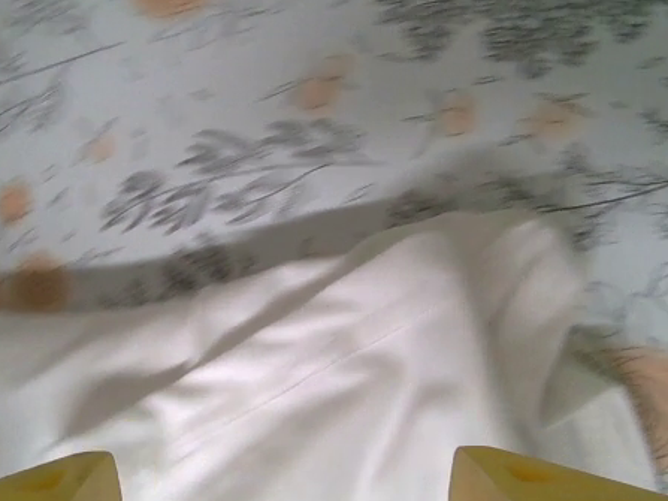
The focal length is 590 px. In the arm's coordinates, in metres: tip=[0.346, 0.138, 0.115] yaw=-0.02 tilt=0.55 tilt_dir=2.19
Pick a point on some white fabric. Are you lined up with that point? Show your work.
White fabric: at (284, 412)
Spot straight below the gripper: (369, 382)
Gap right in the picture ≈ -0.024 m
Gap up in the picture ≈ -0.009 m
Picture right, in the arm's axes = (cos(yaw), sin(yaw)) = (cos(-0.02), sin(-0.02)) = (1.000, -0.020)
Picture up, in the arm's axes = (-sin(yaw), cos(yaw)) = (0.020, 1.000)
Move = gap right * picture right + gap up * picture up = -0.024 * (1.000, -0.020) + (-0.009) * (0.020, 1.000) = (-0.024, -0.009) m
New position = tip + move = (0.346, 0.138) + (-0.024, -0.009) = (0.322, 0.129) m
Length of the move = sqrt((-0.024)^2 + (-0.009)^2) = 0.026 m
Lined up (within 0.02 m)? 0.026 >= 0.02, so no
